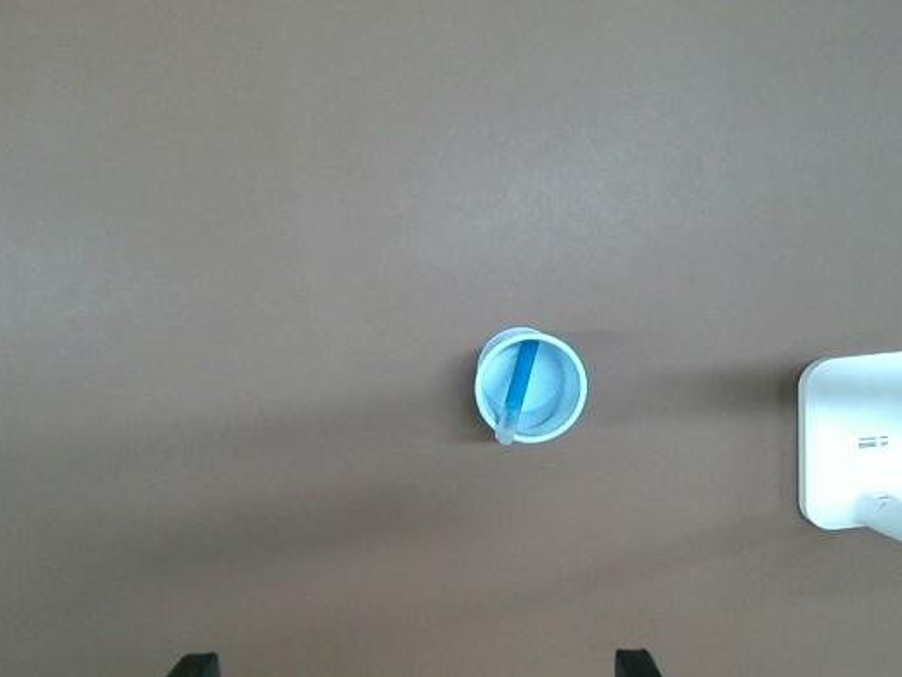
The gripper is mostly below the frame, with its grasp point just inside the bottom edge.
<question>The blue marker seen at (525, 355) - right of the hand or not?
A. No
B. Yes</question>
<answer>B. Yes</answer>
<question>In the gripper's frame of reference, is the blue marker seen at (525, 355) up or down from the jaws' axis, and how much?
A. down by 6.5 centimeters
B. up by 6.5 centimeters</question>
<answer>B. up by 6.5 centimeters</answer>
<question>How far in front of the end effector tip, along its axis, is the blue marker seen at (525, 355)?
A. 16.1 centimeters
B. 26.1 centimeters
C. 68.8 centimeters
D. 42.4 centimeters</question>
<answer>D. 42.4 centimeters</answer>
